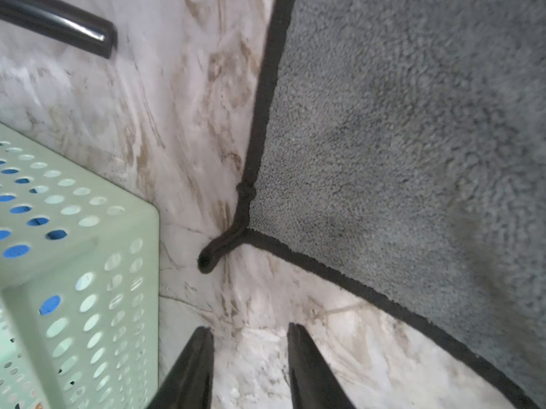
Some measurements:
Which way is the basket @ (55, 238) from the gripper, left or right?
Left
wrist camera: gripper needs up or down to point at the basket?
Up
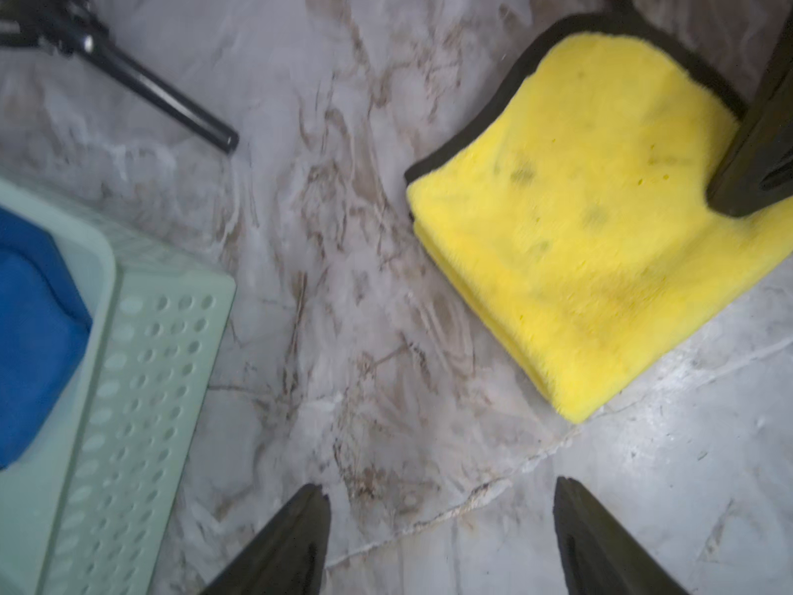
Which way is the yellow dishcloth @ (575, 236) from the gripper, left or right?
Right
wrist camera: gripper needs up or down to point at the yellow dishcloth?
Up
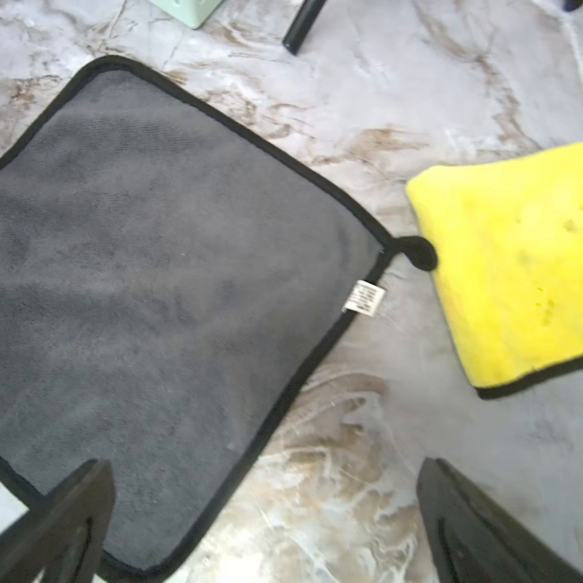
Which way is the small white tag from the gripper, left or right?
Right
